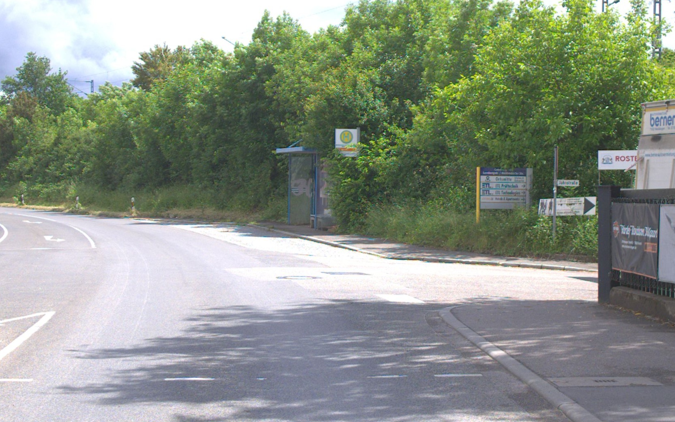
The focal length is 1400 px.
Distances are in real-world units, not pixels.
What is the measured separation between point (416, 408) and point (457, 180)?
33.4 meters

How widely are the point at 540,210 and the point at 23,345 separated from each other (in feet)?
76.2

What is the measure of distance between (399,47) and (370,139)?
15.4ft

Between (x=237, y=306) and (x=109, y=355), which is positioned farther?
(x=237, y=306)

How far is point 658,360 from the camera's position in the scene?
38.0 ft

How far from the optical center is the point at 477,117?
137 feet

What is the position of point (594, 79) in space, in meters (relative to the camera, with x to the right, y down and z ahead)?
(6.43, -3.26, 35.08)

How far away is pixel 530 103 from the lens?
1459 inches

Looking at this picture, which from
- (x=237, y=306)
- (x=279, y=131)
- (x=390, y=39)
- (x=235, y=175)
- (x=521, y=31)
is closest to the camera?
(x=237, y=306)

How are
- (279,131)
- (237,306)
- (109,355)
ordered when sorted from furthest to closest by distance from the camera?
(279,131), (237,306), (109,355)

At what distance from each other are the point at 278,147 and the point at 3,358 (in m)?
49.5

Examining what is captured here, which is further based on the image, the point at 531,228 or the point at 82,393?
the point at 531,228

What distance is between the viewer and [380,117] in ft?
151

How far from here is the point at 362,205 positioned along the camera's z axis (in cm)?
4514

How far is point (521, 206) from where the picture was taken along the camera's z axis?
36.0 m

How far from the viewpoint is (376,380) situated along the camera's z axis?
1085cm

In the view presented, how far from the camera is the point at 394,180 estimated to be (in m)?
44.7

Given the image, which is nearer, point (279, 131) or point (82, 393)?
point (82, 393)

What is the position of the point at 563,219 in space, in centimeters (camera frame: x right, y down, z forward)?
(554, 20, 3441)

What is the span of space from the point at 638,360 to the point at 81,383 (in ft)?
15.0

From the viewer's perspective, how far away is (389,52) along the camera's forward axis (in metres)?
48.8

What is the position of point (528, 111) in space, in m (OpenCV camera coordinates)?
(4.99, -2.57, 36.55)

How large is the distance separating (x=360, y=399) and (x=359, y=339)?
3.72m
